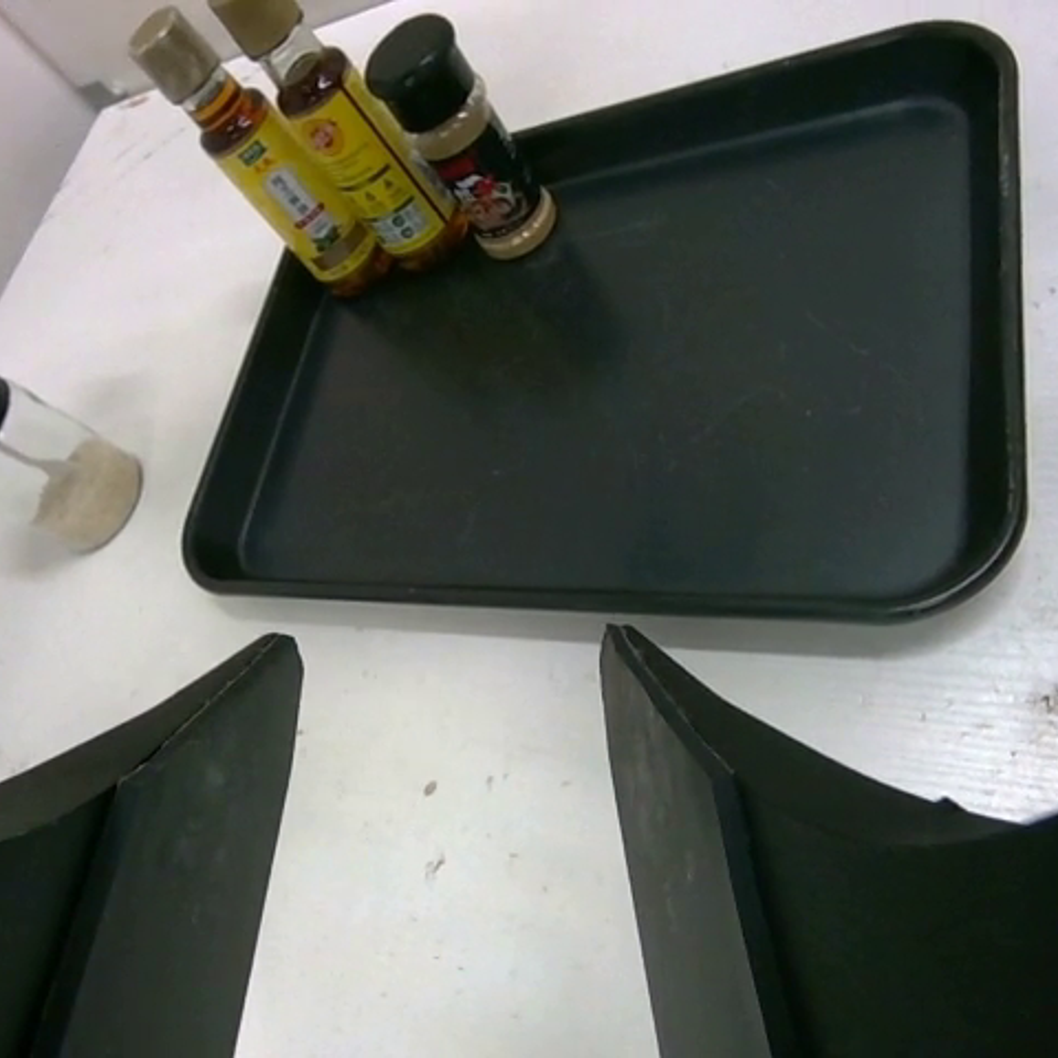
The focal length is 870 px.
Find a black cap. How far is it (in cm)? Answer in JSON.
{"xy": [417, 67], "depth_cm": 33.4}
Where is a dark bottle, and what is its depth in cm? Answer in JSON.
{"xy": [344, 126], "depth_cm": 37.1}
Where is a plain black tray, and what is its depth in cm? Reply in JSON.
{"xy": [735, 397], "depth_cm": 32.5}
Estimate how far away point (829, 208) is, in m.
0.34
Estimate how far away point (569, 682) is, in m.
0.31
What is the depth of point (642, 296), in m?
0.37
